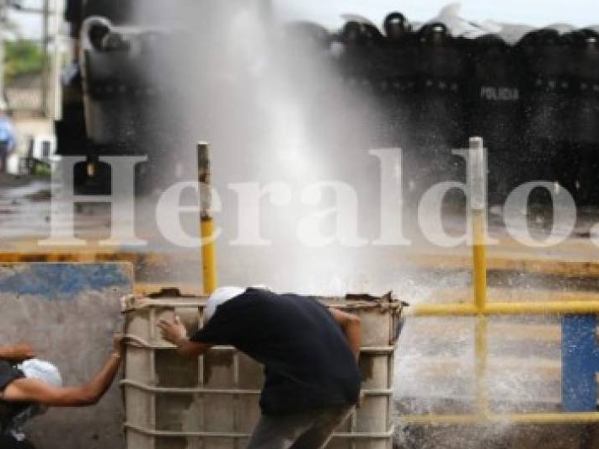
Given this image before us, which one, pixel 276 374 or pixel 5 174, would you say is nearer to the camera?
pixel 276 374

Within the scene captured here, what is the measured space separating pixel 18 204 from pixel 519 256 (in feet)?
24.7

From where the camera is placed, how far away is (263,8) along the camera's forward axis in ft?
56.7

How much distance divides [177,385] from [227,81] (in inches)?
393

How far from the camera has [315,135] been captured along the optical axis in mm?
16491

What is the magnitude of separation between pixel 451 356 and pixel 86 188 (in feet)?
32.8

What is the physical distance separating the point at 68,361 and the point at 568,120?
10816 mm

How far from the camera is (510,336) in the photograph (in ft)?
27.6

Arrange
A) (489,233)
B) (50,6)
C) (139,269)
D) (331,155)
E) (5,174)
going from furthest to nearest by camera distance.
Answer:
1. (50,6)
2. (5,174)
3. (331,155)
4. (489,233)
5. (139,269)

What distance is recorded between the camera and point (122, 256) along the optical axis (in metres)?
9.87

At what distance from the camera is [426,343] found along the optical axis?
8.17m

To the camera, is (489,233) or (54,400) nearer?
(54,400)

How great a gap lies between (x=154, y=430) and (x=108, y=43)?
10.2 meters

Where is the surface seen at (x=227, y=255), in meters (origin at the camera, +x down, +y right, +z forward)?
(0.22, -0.50, 10.38)

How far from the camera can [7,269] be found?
7.09 meters

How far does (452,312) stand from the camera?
23.3 feet

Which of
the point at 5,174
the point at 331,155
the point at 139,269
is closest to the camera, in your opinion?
the point at 139,269

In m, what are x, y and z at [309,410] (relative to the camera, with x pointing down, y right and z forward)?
(0.77, 0.04, 6.13)

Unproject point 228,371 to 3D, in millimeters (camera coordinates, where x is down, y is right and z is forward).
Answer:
(660, -317, 6650)

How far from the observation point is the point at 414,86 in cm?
1664

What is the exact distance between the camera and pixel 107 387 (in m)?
6.69

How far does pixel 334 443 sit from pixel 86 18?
504 inches

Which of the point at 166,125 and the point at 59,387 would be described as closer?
the point at 59,387
